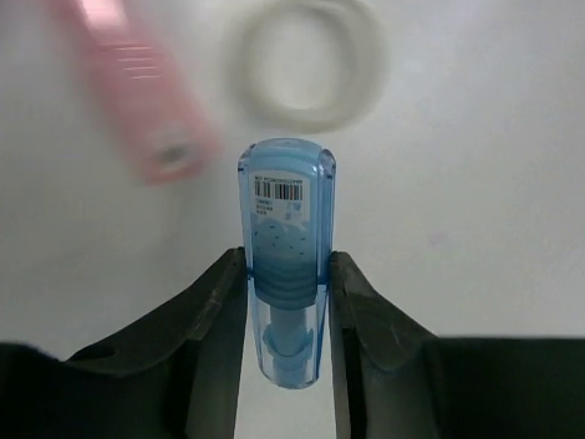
How far is pixel [88, 0] from me, looking through this camera? Report lengths in metres. A rough figure will do. Digits only. -> 0.16
Distance of pixel [174, 253] from the lens? Report lengths in metres. A rough figure will do. Digits only. -> 0.20
What's the distance from my viewpoint to pixel [310, 35]? Report lengths in metres. A rough figure will do. Digits only. -> 0.18
Distance between pixel [88, 0] and pixel [310, 35] please
Report lengths in metres. A rough figure will do. Digits only. -> 0.08
From this vantage point, how far off is pixel [148, 24]? Report lengths in metres. A rough figure will do. Digits only. -> 0.16
From the camera, how far is pixel [222, 207]? Report lengths in metres. A rough figure will do. Digits only. -> 0.20
How far from the camera would you say pixel [192, 96] is? Report lengths in metres. A rough figure will do. Digits only. -> 0.18
